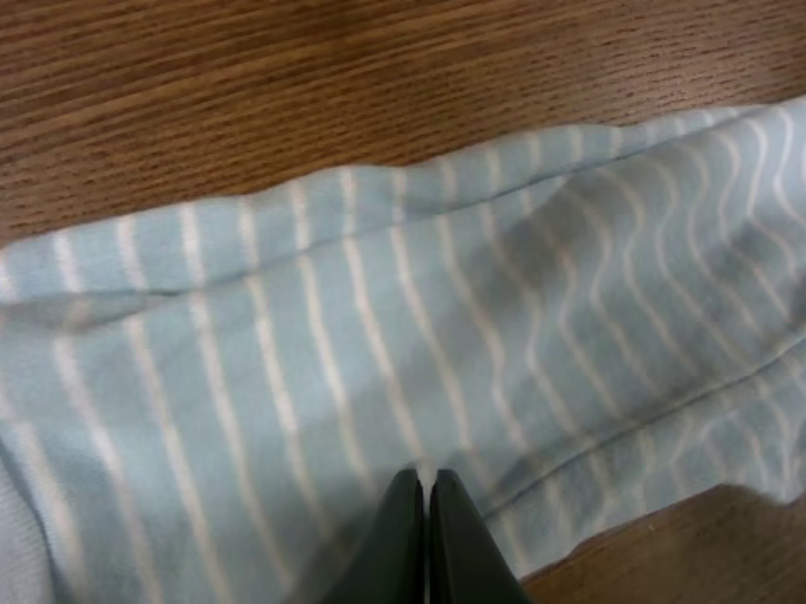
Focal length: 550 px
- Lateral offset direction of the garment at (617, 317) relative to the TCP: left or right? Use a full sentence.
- With respect to the fingers, the garment at (617, 317) is located on the right.
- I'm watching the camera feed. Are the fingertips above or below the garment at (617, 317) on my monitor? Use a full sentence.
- In the camera image, the fingertips are below the garment at (617, 317).
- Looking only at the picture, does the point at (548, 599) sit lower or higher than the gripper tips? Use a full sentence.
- The point at (548, 599) is lower in the picture.
